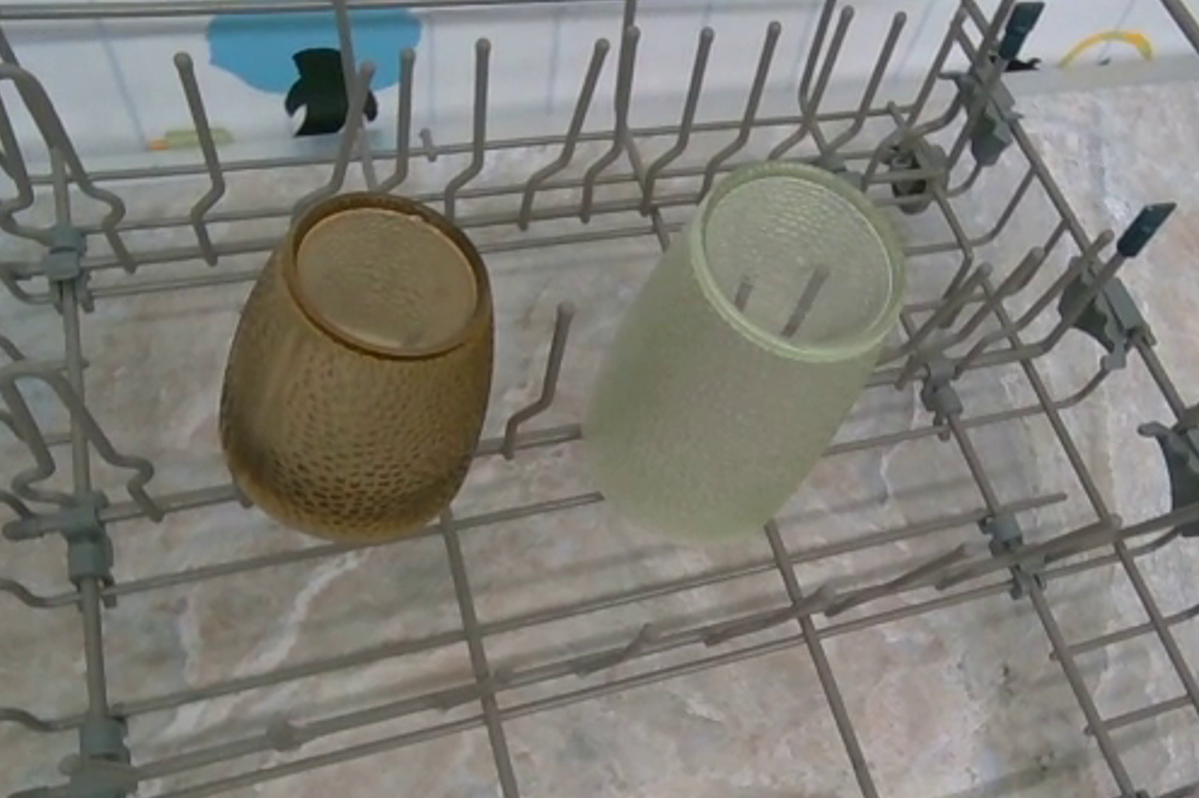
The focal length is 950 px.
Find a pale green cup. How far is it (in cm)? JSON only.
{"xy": [748, 344], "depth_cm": 23.1}
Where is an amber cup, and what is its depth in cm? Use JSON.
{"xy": [361, 368], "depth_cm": 22.0}
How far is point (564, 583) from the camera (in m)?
0.354
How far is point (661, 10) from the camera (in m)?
0.461
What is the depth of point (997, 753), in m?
0.355
